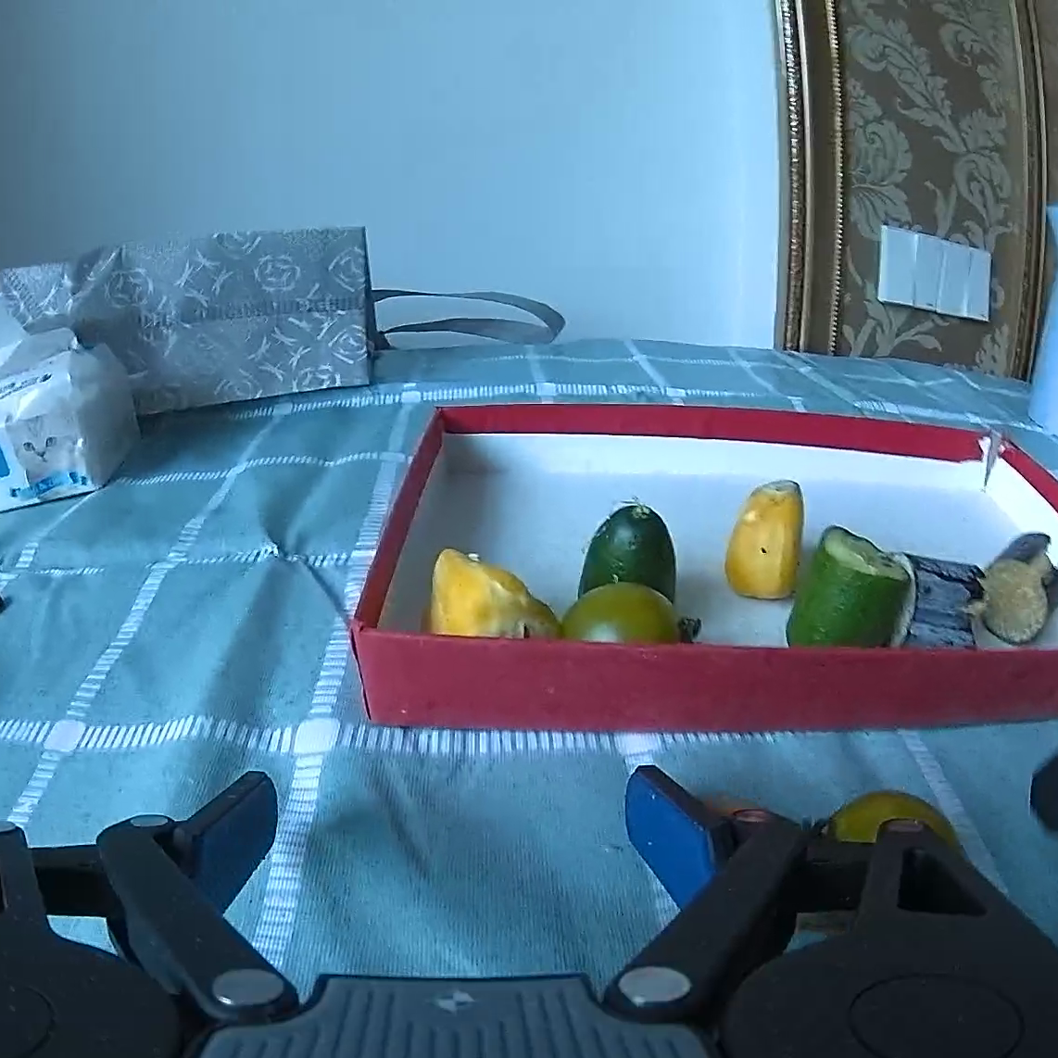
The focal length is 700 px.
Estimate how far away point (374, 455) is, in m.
0.368
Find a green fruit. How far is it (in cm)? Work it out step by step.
Location: (633, 541)
Opposite edges: (586, 549), (674, 554)
Apparent size = sqrt((674 - 586)**2 + (554 - 549)**2) = 88 px
True size ~ 2.8 cm
Distance from the camera = focal length * true size / apparent size = 700 * 2.8 / 88 = 22.3 cm
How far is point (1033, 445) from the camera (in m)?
0.387
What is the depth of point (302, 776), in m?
0.181
